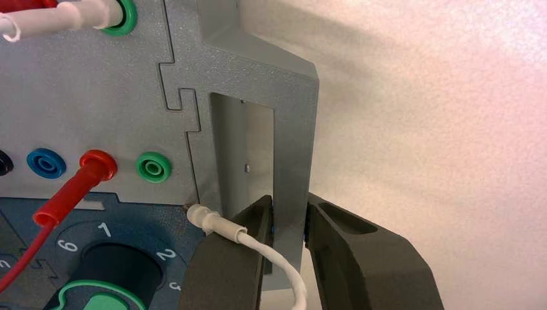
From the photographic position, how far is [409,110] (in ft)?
0.594

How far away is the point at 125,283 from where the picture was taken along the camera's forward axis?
0.130 m

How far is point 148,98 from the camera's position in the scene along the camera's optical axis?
4.06 inches

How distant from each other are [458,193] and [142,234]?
0.226 meters

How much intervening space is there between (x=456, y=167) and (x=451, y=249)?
3.79 inches

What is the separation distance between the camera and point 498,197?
0.701 ft

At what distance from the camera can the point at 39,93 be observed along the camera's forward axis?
4.16 inches

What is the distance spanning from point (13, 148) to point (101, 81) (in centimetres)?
5.7

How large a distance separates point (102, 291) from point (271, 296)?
226mm

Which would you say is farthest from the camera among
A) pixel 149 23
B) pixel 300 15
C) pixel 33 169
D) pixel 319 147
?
pixel 319 147

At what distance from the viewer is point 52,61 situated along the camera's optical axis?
9.8cm

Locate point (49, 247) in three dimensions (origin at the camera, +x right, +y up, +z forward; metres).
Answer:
(-0.121, -0.050, 0.149)

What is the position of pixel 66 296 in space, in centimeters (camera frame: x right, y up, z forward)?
(-10.1, -6.9, 13.5)

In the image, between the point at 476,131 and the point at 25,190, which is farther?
the point at 476,131

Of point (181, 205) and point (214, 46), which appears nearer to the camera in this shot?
point (214, 46)

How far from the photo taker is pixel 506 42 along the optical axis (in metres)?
0.156

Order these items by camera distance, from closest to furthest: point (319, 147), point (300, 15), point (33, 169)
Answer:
1. point (33, 169)
2. point (300, 15)
3. point (319, 147)

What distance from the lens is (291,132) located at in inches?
4.05

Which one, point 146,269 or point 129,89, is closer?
point 129,89

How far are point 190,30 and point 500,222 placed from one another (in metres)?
0.277

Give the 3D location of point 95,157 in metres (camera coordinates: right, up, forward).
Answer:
(-0.073, -0.001, 0.114)

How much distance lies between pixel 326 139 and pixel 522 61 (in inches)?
4.79

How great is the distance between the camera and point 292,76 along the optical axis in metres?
0.093
